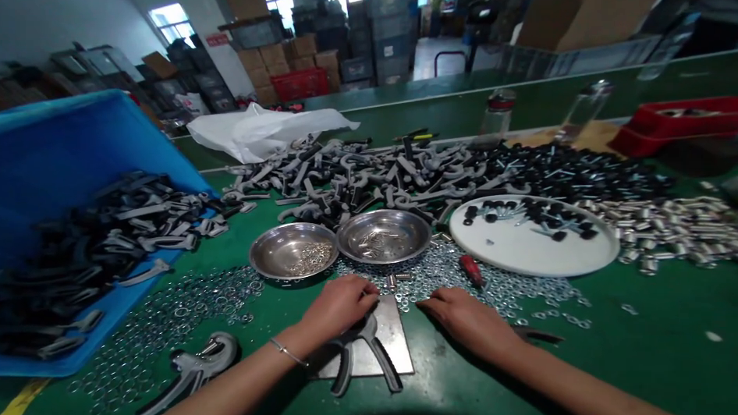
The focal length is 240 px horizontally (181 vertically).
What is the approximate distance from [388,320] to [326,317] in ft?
0.484

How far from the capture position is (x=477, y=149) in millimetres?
859

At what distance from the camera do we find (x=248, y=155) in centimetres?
85.4

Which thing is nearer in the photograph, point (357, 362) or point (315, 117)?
point (357, 362)

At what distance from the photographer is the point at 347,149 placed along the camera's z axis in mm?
836

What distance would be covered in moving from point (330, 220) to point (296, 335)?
0.362 meters

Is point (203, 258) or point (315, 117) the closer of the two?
point (203, 258)

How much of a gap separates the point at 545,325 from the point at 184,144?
1.779 m

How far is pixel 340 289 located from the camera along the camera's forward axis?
0.306m

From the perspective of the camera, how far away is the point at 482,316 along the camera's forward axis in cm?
31.4

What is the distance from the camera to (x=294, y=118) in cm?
93.3

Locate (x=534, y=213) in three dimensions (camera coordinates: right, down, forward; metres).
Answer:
(0.353, 0.025, 0.574)

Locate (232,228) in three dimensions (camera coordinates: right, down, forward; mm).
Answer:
(-384, 78, 638)

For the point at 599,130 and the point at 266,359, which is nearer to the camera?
the point at 266,359

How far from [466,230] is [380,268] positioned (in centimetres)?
21.9

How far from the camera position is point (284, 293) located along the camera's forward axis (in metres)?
0.439

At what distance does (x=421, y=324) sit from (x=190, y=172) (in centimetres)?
75.0

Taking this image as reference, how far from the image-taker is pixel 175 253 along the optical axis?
56.0 centimetres

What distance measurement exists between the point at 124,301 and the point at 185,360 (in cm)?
27.9

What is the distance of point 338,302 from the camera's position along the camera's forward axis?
281 mm

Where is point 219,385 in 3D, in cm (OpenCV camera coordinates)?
(-14.7, 23.3, 19.0)

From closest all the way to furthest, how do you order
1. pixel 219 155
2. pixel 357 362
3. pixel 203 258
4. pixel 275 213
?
pixel 357 362 < pixel 203 258 < pixel 275 213 < pixel 219 155

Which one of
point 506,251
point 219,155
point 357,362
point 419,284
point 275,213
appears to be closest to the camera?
point 357,362
